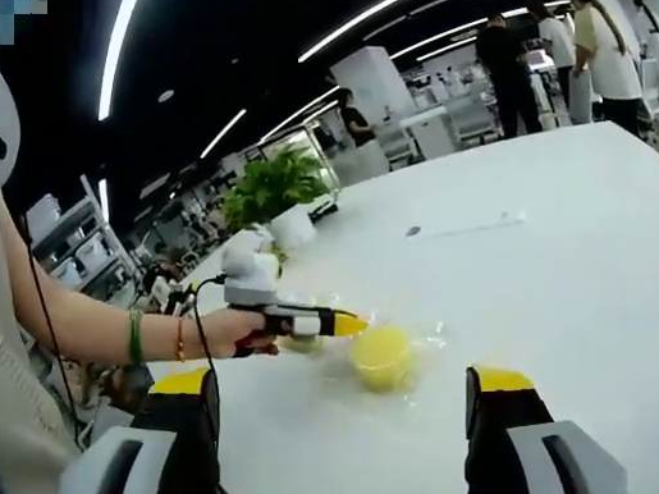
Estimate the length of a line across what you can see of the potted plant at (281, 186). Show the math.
True size ~ 26.4 cm
Edges: (266, 225), (296, 150)
Size in the image = sqrt((296 - 266)**2 + (225 - 150)**2) = 81 px
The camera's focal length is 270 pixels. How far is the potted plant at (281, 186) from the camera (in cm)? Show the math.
Distance from the camera = focal length * true size / size in the image = 270 * 26.4 / 81 = 88.0 cm
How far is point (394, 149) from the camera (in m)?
3.357
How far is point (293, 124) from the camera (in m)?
5.121
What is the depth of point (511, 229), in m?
0.407
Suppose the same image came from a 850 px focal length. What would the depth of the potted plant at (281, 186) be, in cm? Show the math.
Distance from the camera = focal length * true size / size in the image = 850 * 26.4 / 81 = 277.0 cm
